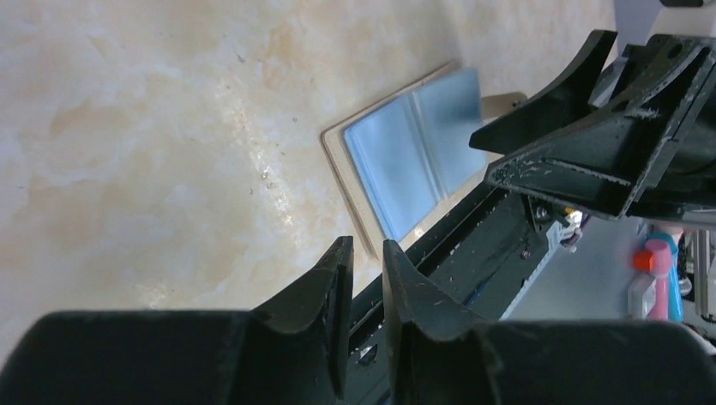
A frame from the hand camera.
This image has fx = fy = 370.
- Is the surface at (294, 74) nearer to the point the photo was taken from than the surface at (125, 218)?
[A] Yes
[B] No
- [B]
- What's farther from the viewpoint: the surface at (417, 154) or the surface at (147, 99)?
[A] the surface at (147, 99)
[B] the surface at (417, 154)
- [B]
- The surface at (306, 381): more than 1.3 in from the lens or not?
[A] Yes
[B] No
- [A]
